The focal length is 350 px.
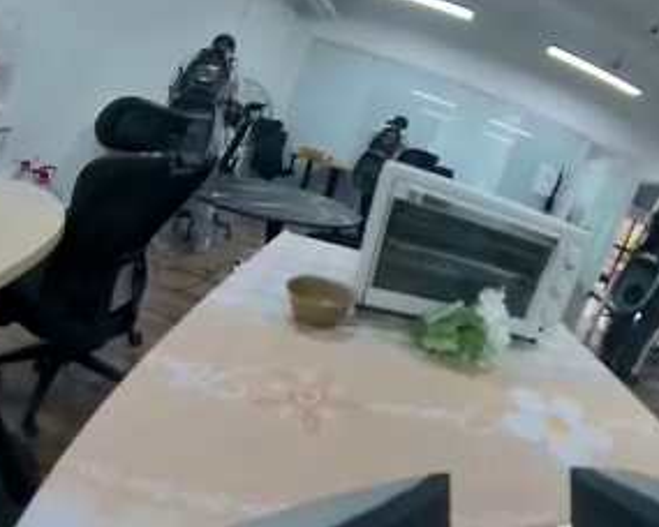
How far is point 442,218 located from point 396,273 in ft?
0.423

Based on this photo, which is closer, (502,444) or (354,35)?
(502,444)

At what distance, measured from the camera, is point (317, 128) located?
534.0 centimetres

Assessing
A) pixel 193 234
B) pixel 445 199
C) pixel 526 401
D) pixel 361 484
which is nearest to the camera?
pixel 361 484

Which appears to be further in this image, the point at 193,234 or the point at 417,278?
the point at 193,234

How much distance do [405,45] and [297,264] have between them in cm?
510.9

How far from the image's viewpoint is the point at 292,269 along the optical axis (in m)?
0.804

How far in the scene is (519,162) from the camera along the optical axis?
14.780 ft

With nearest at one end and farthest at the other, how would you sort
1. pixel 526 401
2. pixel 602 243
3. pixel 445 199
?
pixel 526 401, pixel 445 199, pixel 602 243

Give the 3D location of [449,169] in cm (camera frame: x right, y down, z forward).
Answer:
(163.4, -139.5, 483.7)

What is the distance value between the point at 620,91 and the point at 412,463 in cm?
601.3

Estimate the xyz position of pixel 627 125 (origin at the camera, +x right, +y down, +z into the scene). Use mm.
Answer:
(4195, -2325, 3816)

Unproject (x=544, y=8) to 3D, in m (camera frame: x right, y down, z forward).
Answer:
(2.396, -3.542, 3.533)

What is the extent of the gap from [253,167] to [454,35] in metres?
3.383

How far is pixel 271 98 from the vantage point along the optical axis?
520.3cm

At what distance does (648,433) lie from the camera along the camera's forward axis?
0.362 m

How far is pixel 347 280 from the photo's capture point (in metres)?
0.808

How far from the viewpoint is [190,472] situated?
296 millimetres

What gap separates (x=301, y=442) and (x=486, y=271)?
1.467 feet

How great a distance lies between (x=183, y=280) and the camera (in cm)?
243.6

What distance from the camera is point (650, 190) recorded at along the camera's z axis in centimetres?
393.5

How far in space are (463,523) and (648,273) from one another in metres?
2.492

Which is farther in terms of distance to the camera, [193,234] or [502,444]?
[193,234]
